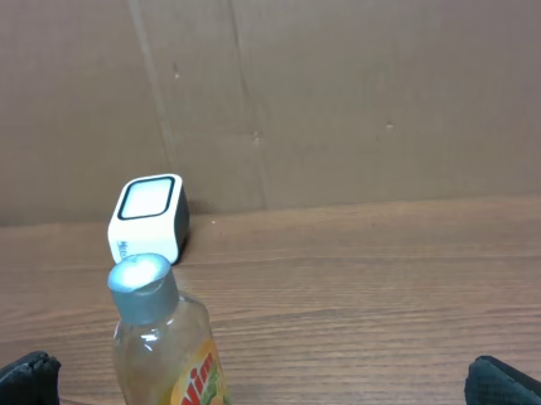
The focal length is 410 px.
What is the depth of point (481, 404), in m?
0.089
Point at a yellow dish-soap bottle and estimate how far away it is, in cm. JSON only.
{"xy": [172, 384], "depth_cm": 21.4}
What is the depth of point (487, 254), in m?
0.452
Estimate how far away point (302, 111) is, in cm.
58.1
